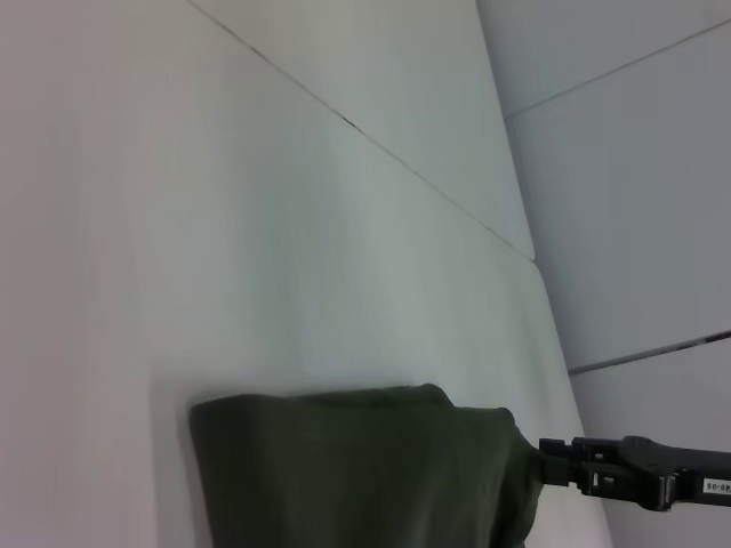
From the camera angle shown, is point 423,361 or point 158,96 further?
point 423,361

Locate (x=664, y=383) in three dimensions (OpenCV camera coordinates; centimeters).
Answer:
(35.1, 12.1, 80.4)

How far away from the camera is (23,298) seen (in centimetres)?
24.5

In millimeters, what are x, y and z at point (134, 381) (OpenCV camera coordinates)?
(-88, 41, 274)

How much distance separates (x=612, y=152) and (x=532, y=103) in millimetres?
136

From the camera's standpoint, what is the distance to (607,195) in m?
0.876

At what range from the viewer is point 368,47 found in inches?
23.85

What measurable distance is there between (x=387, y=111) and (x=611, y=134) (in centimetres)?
41.5

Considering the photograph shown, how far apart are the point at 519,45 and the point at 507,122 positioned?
0.368 feet

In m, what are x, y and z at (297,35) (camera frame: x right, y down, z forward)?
(-0.042, -0.170, 0.492)

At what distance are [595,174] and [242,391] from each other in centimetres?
69.2

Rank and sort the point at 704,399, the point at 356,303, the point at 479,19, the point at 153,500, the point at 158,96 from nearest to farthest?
the point at 153,500, the point at 158,96, the point at 356,303, the point at 704,399, the point at 479,19

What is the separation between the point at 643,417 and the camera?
2.657ft

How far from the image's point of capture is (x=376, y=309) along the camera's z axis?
467 mm

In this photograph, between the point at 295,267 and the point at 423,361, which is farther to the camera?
the point at 423,361

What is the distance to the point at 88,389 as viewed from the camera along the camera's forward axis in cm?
25.6

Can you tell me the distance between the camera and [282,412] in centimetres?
32.5

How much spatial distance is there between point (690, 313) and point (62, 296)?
731mm

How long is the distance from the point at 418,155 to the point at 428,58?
0.171m

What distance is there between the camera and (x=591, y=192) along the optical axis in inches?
34.97

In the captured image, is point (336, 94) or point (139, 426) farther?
point (336, 94)

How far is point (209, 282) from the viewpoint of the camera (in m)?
0.330

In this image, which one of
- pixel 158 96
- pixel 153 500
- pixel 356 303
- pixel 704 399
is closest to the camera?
pixel 153 500
